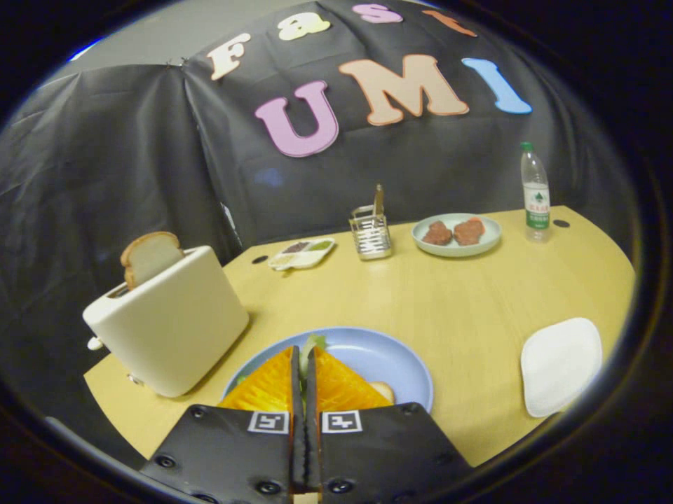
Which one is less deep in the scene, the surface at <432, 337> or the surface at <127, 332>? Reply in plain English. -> In this photo, of the surface at <432, 337> and the surface at <127, 332>, the one closer to the camera is the surface at <127, 332>.
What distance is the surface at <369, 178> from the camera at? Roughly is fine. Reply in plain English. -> The surface at <369, 178> appears at a camera distance of 77 centimeters.
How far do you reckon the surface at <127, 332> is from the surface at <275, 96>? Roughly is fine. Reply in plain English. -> A string stretched from the surface at <127, 332> to the surface at <275, 96> would measure 97 centimeters.
